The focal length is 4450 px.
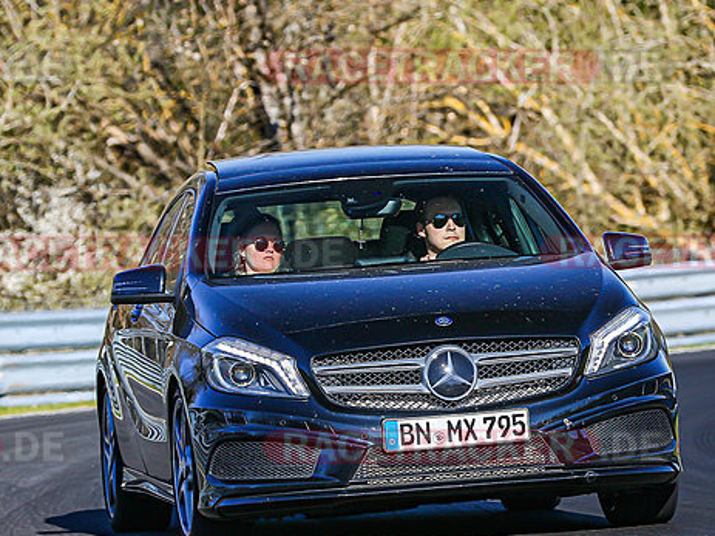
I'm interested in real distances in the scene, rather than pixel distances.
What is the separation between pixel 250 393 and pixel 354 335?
47 cm

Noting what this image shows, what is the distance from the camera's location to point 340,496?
668 inches

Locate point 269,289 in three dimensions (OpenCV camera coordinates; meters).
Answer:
(-0.36, 0.09, 18.04)

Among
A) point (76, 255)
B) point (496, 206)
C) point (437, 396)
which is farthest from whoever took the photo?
point (76, 255)

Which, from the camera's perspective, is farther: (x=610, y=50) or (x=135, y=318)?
(x=610, y=50)

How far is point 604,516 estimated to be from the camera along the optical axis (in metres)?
19.5

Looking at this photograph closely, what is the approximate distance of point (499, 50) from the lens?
6280 cm

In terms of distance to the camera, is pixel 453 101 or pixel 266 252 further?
pixel 453 101

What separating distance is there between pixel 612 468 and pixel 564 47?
48995mm

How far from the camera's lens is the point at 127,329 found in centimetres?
2112

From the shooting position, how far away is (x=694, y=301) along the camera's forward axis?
1859 inches

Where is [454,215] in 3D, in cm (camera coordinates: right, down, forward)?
(43, -23, 1967)

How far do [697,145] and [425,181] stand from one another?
4762cm

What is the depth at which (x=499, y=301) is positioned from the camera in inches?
684

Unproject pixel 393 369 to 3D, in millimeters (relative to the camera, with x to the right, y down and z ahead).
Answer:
(134, 385, 16828)

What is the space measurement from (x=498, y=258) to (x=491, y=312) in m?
1.83

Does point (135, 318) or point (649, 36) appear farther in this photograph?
point (649, 36)

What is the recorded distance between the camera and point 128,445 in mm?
20792

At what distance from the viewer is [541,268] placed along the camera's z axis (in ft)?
60.3

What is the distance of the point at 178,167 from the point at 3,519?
116ft

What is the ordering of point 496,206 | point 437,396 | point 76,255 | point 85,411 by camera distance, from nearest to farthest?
point 437,396, point 496,206, point 85,411, point 76,255

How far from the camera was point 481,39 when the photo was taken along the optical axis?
6574cm

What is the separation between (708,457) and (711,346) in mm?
22226
